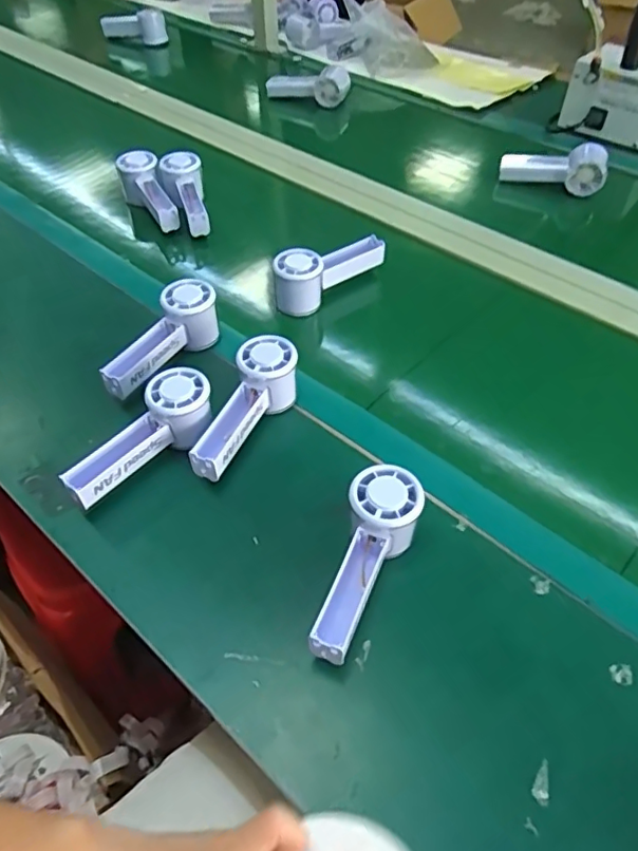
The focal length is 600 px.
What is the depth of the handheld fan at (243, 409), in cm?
56.5
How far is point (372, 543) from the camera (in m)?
0.44
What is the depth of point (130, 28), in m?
1.28
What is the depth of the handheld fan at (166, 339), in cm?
62.8
